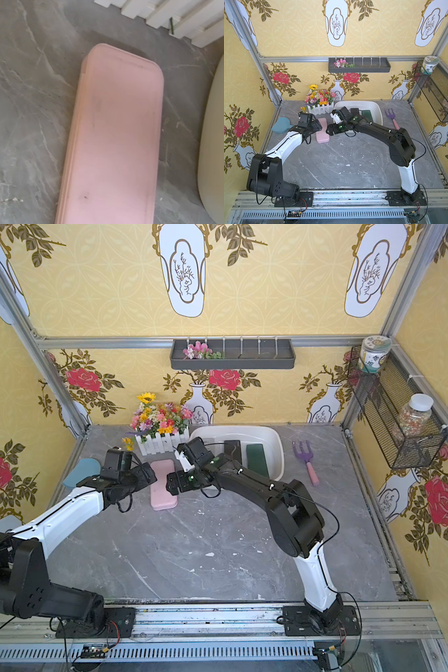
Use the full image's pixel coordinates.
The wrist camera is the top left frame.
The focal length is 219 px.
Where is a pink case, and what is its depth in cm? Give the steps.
Location: (110, 168)
Opposite edges: (64, 162), (158, 171)
Span in pixels = √((158 - 64)² + (171 - 162)²) = 94 px
Actual span ≈ 9.3 cm
Distance from the camera = focal length · actual span / span in pixels = 219 · 9.3 / 94 = 21.7 cm
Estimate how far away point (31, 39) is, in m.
0.226
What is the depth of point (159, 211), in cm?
24.4
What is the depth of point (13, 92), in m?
0.212
